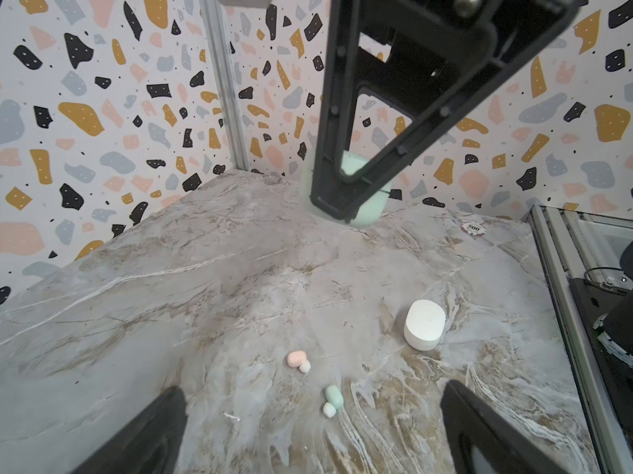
In this picture, the pink earbud seen at (294, 358) is left of the gripper or right? Answer: left
Do we move right or left to line up with the mint earbud seen at (334, 397)? Answer: right
find the forward offset of the pink earbud seen at (294, 358) from the fingertips along the gripper's axis
Measure in inches. Answer: 5.9 in
